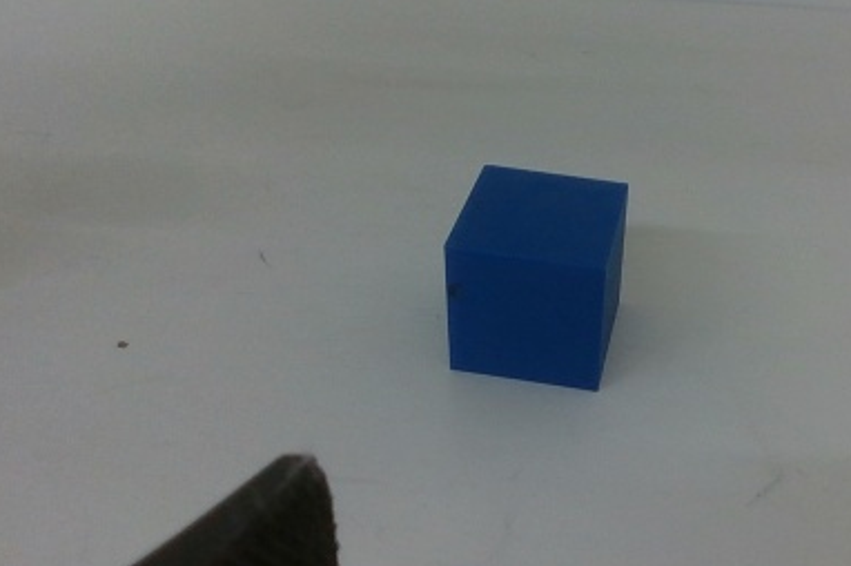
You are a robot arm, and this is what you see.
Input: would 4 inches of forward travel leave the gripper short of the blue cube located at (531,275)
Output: yes
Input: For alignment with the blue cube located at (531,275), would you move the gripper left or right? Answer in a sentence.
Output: Relative to the end effector, the blue cube located at (531,275) falls on the left.
